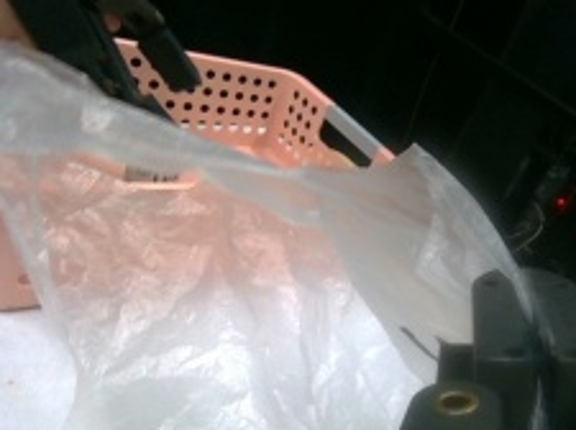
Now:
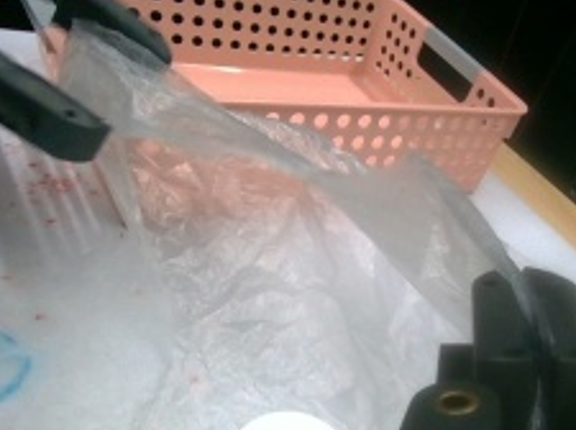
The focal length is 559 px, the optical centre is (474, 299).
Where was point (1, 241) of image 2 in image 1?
out of view
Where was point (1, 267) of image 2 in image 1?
out of view
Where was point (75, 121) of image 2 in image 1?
moved
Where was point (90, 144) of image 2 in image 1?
moved
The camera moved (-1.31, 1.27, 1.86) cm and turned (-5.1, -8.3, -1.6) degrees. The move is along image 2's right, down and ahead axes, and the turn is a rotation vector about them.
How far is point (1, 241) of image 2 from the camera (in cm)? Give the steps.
Match in image 1: out of view, so can't triangulate
Depth ≈ 26.9 cm
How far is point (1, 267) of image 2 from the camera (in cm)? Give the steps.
Match in image 1: out of view, so can't triangulate
Depth ≈ 25.9 cm
